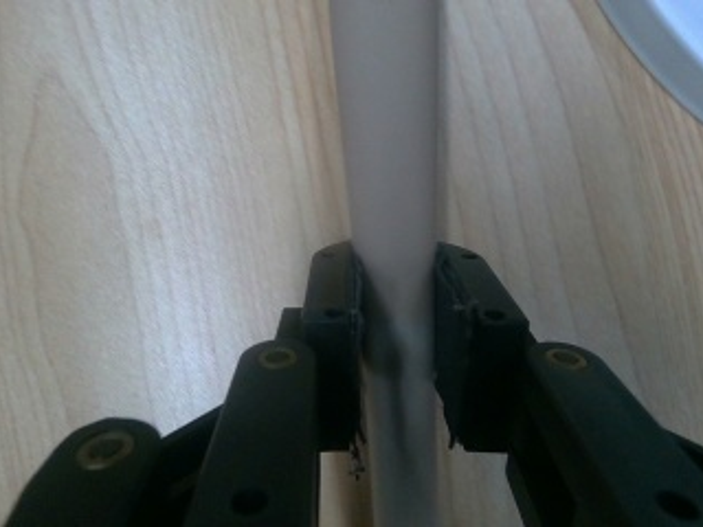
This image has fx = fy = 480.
is the point at <225, 240> closer than 50 mm to the camera
No.
What's the depth to the point at <25, 299>? A rough figure will do. Use a full sentence.
The distance between the camera and the point at <25, 299> comes out to 108 mm.
What's the depth to the pale shaft at <387, 132>? A rough figure will do. Use a full sentence.
The distance between the camera and the pale shaft at <387, 132> comes out to 80 mm.
Range to the point at <495, 128>? A rough figure will do. Use a full sentence.
The image puts the point at <495, 128> at a depth of 111 mm.
Can you tell how far the point at <475, 75> is from the camera? A rough figure will do. Use a full sentence.
Seen from the camera, the point at <475, 75> lies at a depth of 111 mm.
So how far away from us is the point at <444, 271> in this picture? A rough figure will do. Use a full sentence.
From the viewpoint of this photo, the point at <444, 271> is 89 mm away.
Depth to the point at <106, 321>, please. A rough figure will do. Use a full sentence.
Seen from the camera, the point at <106, 321> lies at a depth of 109 mm.
please estimate depth for the point at <174, 165>
A rough figure will do. Use a full sentence.
The camera is separated from the point at <174, 165> by 109 mm.
